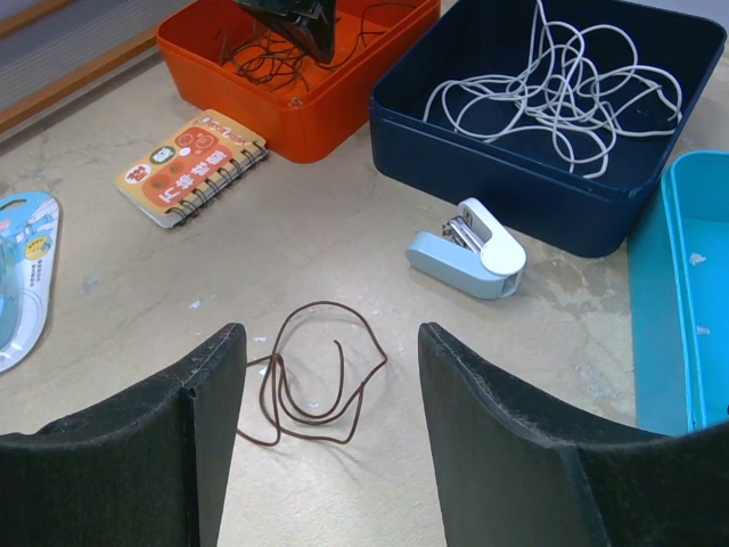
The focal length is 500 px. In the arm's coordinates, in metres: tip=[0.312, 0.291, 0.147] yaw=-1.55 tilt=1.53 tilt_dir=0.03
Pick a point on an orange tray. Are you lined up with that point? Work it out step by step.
Orange tray: pixel (304, 116)
Where the gripper would land if lowered straight down: (369, 463)
Gap right in the image ≈ -0.034 m
Gap up in the image ≈ 0.227 m
Image right, in the arm's axes = (cos(yaw), sin(yaw)) = (cos(-1.55), sin(-1.55)) = (0.021, -1.000)
Image up, in the arm's axes = (-sin(yaw), cos(yaw)) = (1.000, 0.021)
Move = gap right · image right + gap up · image up = -0.034 · (0.021, -1.000) + 0.227 · (1.000, 0.021) = (0.226, 0.039) m
Target = tip + move = (0.312, 0.291) + (0.226, 0.039) = (0.538, 0.330) m
Length of the move = √(0.226² + 0.039²) = 0.229 m
Lined up (within 0.02 m)? 0.229 ≥ 0.02, so no
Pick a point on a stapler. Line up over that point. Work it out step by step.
Stapler: pixel (476, 259)
Where the gripper would land if lowered straight down: (369, 463)
Gap right in the image ≈ 0.069 m
Gap up in the image ≈ 0.107 m
Image right, in the arm's axes = (cos(yaw), sin(yaw)) = (cos(-1.55), sin(-1.55)) = (0.021, -1.000)
Image up, in the arm's axes = (-sin(yaw), cos(yaw)) = (1.000, 0.021)
Move = gap right · image right + gap up · image up = 0.069 · (0.021, -1.000) + 0.107 · (1.000, 0.021) = (0.108, -0.067) m
Target = tip + move = (0.312, 0.291) + (0.108, -0.067) = (0.420, 0.224) m
Length of the move = √(0.108² + (-0.067)²) = 0.127 m
Lined up to begin with (within 0.02 m)? 0.127 ≥ 0.02, so no
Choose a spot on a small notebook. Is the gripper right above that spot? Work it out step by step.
Small notebook: pixel (204, 158)
Where the gripper would land if lowered straight down: (369, 463)
Gap right in the image ≈ -0.121 m
Gap up in the image ≈ 0.232 m
Image right, in the arm's axes = (cos(yaw), sin(yaw)) = (cos(-1.55), sin(-1.55)) = (0.021, -1.000)
Image up, in the arm's axes = (-sin(yaw), cos(yaw)) = (1.000, 0.021)
Move = gap right · image right + gap up · image up = -0.121 · (0.021, -1.000) + 0.232 · (1.000, 0.021) = (0.229, 0.126) m
Target = tip + move = (0.312, 0.291) + (0.229, 0.126) = (0.541, 0.417) m
Length of the move = √(0.229² + 0.126²) = 0.261 m
Lined up (within 0.02 m)? 0.261 ≥ 0.02, so no
